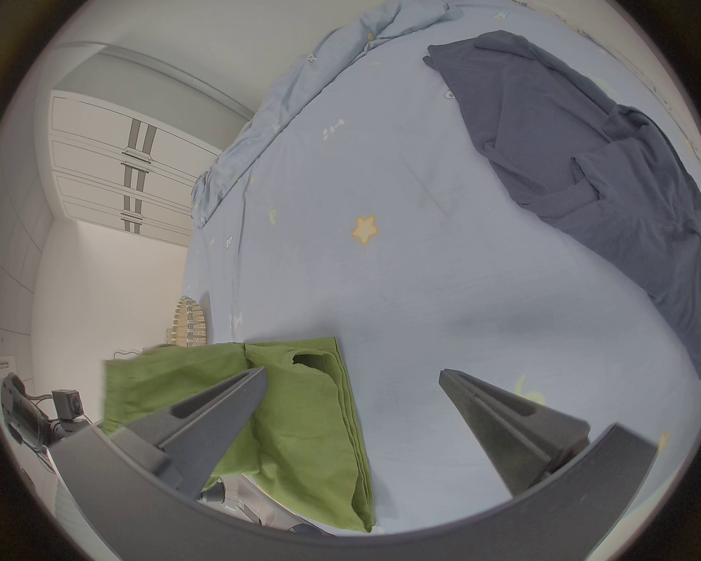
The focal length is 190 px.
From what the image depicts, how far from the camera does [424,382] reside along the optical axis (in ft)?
0.482

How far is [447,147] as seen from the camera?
16.7 cm

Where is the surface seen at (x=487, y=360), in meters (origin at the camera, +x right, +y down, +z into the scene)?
(0.109, 0.063, 0.121)

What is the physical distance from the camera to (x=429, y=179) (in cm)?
17.5

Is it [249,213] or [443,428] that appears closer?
[443,428]

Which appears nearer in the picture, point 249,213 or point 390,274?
point 390,274

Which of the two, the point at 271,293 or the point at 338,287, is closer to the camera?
the point at 338,287

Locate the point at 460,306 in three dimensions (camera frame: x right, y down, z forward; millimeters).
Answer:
(93, 21, 142)

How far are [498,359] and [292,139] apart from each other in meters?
0.546

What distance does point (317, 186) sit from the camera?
280mm

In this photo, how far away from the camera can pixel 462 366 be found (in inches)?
5.17

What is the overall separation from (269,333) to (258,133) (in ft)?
2.027

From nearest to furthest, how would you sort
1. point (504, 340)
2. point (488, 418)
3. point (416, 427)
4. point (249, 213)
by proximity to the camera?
point (488, 418)
point (504, 340)
point (416, 427)
point (249, 213)

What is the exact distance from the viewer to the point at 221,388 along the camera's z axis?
0.203ft

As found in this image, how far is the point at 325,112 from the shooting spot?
0.325 meters

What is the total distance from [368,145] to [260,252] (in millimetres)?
270

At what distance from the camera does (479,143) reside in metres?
0.143

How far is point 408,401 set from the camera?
0.150 metres

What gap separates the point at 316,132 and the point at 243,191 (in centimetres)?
30.7

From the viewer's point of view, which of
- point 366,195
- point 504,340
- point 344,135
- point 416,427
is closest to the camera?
point 504,340

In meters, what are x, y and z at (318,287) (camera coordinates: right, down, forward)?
(-0.039, 0.008, 0.239)

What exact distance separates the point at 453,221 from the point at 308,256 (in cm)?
18.6

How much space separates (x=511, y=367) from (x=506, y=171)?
0.544ft
